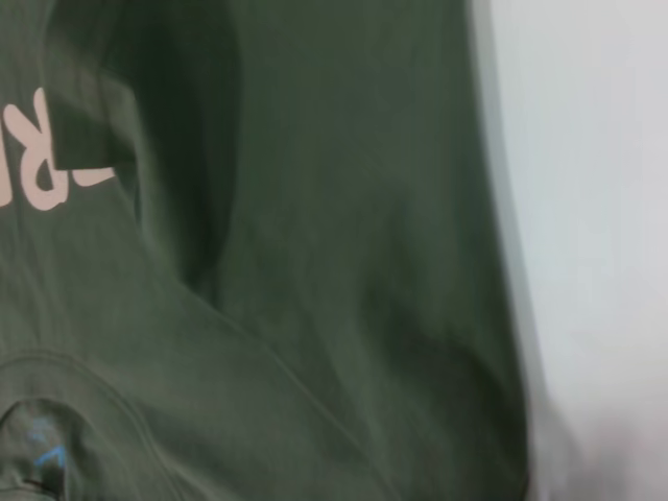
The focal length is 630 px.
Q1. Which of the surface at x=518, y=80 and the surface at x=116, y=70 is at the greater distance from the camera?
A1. The surface at x=116, y=70

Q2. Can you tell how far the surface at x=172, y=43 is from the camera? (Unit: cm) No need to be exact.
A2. Roughly 22 cm

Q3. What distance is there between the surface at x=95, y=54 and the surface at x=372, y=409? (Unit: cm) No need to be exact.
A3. Roughly 14 cm

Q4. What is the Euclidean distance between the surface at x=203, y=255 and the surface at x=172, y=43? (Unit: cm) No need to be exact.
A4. Roughly 7 cm

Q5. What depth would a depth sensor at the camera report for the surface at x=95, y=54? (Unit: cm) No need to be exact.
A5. Roughly 20 cm

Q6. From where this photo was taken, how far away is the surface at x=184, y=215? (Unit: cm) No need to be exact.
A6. Roughly 22 cm

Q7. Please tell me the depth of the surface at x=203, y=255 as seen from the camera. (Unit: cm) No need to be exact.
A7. Roughly 23 cm

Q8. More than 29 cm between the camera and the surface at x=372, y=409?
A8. No

